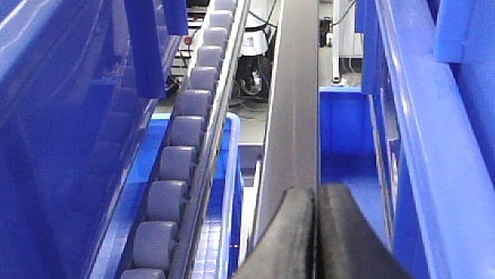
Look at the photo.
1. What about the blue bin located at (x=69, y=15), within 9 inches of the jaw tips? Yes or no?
Yes.
